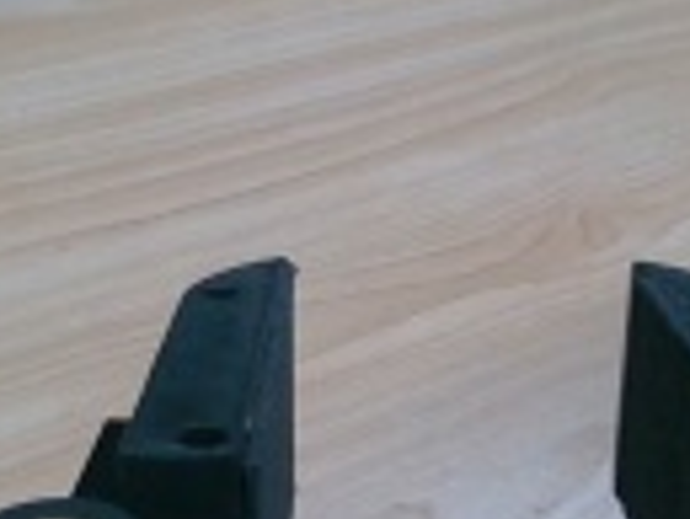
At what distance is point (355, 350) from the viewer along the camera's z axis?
0.920ft

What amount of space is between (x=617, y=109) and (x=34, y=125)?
174 mm

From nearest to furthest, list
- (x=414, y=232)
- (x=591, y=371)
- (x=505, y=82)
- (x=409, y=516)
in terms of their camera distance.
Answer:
1. (x=409, y=516)
2. (x=591, y=371)
3. (x=414, y=232)
4. (x=505, y=82)

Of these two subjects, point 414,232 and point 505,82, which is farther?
point 505,82

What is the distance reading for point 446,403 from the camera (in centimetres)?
27.0

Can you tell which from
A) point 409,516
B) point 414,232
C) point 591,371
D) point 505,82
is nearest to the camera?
point 409,516

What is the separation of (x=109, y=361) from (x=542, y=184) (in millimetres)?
133

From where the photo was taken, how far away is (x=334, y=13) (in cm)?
38.9

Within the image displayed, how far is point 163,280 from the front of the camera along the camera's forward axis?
294 millimetres

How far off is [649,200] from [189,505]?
0.27 meters

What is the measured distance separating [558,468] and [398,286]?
0.215ft

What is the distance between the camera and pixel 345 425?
10.39 inches

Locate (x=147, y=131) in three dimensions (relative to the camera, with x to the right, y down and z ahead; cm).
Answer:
(-5.7, -3.7, 33.8)

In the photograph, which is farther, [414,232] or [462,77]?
[462,77]

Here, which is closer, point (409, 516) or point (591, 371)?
point (409, 516)

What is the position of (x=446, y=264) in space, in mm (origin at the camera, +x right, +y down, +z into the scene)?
(27, 2, 304)

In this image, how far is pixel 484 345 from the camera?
0.28 metres

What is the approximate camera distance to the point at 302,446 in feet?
0.85

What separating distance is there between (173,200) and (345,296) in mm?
58

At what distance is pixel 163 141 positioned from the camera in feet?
1.10

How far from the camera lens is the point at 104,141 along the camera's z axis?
1.092 ft

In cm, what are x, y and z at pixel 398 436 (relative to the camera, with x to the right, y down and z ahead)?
(1.2, 4.0, 26.2)

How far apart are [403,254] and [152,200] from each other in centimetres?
7.0
